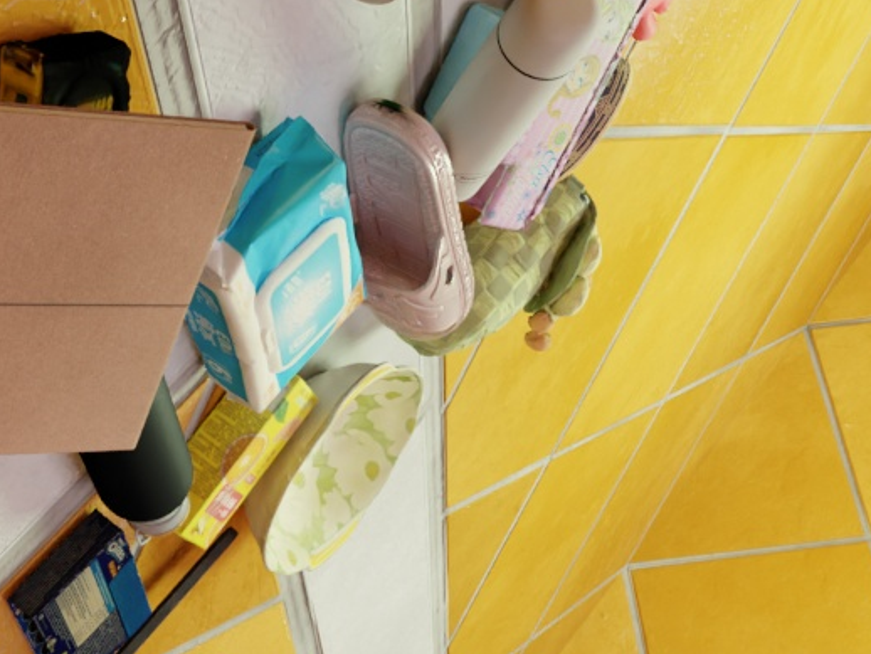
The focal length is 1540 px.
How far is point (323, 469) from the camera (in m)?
1.157
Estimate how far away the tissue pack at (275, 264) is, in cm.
95.3
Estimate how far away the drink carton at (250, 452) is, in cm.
107.1
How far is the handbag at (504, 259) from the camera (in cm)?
123.5
